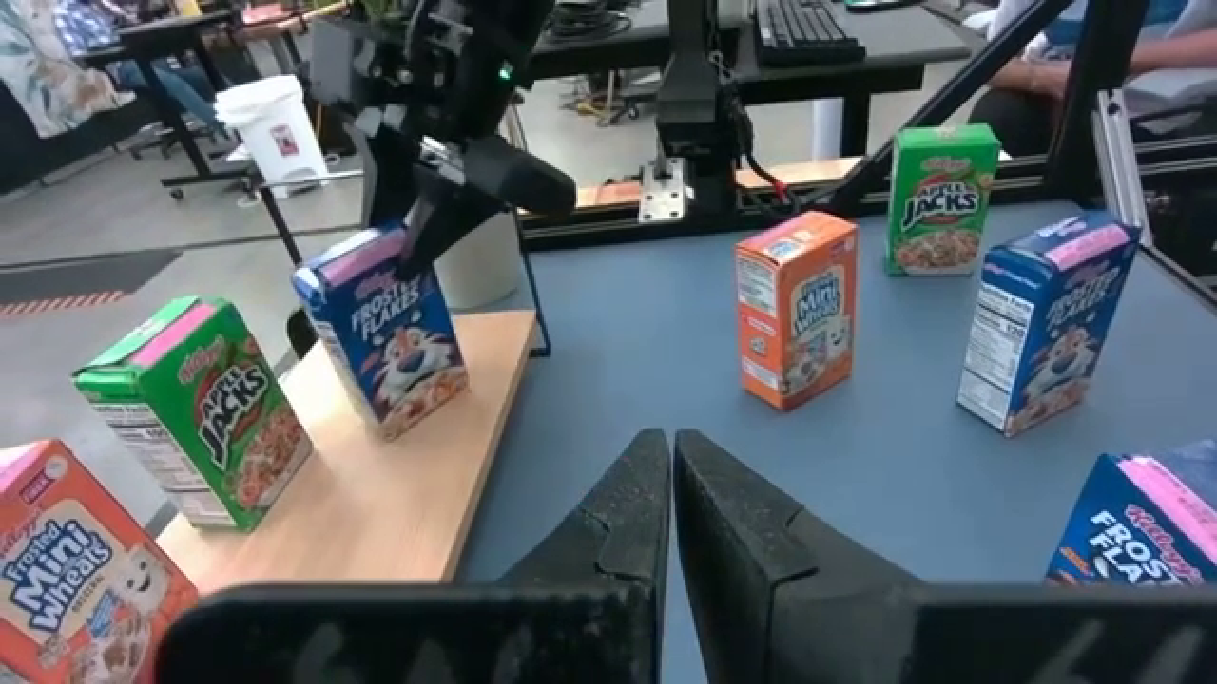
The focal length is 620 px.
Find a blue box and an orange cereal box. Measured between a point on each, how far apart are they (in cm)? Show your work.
Blue box: at (1054, 274), depth ≈ 32.7 cm
Orange cereal box: at (795, 263), depth ≈ 38.1 cm
Gap across the image ≈ 12.4 cm
Depth gap = 38.1 − 32.7 = 5.4 cm
Total distance = √(gap across the image² + depth gap²) = √(12.4² + 5.4²) = 13.5 cm
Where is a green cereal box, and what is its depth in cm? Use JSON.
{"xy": [179, 386], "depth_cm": 31.6}
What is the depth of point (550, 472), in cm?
42.8
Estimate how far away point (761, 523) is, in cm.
7.0
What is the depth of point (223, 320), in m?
0.345
